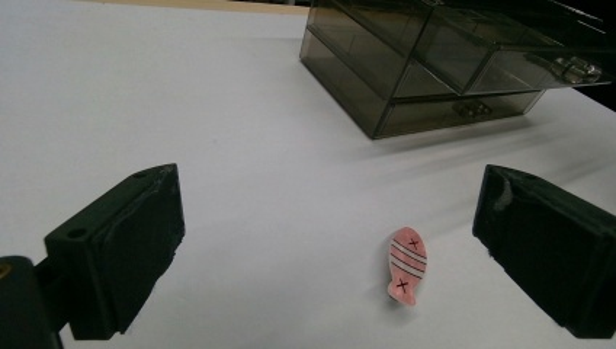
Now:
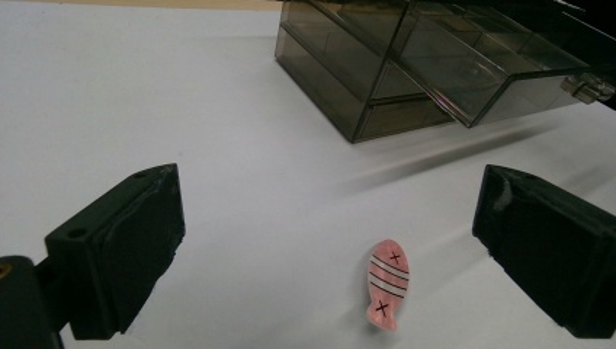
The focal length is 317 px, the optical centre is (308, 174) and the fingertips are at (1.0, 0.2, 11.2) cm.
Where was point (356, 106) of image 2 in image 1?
[379, 105]
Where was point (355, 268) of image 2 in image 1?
[372, 255]
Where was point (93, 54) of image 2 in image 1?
[133, 50]
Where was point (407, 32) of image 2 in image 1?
[430, 36]
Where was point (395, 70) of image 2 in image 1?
[418, 71]
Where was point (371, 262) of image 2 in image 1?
[391, 245]
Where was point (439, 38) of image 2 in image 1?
[461, 41]
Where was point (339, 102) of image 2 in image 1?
[362, 101]
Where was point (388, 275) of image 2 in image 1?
[408, 258]
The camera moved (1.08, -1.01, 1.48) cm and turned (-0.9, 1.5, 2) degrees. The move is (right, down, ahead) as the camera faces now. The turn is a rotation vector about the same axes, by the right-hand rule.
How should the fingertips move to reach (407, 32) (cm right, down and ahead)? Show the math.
In image 1: (430, 36)
Lens distortion: small
Without the rotation = (430, 36) rotated by (0.9, -1.5, -2) degrees = (416, 27)
Parallax in x = 416 − 407 = 9 px, too small to triangulate
Depth ≈ 18.6 cm
Right of the camera = (x − centre x) × depth ÷ focal length = (407 − 308) × 18.6 ÷ 317 = 5.8 cm
Down from the camera = (y − centre y) × depth ÷ focal length = (32 − 174) × 18.6 ÷ 317 = -8.3 cm
From the fingertips = (right, down, depth) − fingertips = (5.8, -8.3, 18.6) − (1.0, 0.2, 11.2) = (4.8, -8.5, 7.4) cm
Between the fingers? no
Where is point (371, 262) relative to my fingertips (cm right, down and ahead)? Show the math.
In image 1: (391, 245)
Lens distortion: small
Without the rotation = (391, 245) rotated by (0.9, -1.5, -2) degrees = (384, 237)
Parallax in y = 237 − 262 = -25 px
Pixels from centre = 237 − 174 = 63 px
Depth = (focal length × move down − pixels from centre × move ahead) ÷ parallax = (317 × (-1.01) − 63 × 1.48) ÷ (-25) = (-320.17 − 93.24) ÷ (-25) = -413.41 ÷ (-25) = 16.5 cm
Right of the camera = (x − centre x) × depth ÷ focal length = (371 − 308) × 16.5 ÷ 317 = 3.3 cm
Down from the camera = (y − centre y) × depth ÷ focal length = (262 − 174) × 16.5 ÷ 317 = 4.6 cm
From the fingertips = (right, down, depth) − fingertips = (3.3, 4.6, 16.5) − (1.0, 0.2, 11.2) = (2.3, 4.4, 5.3) cm
Between the fingers? no
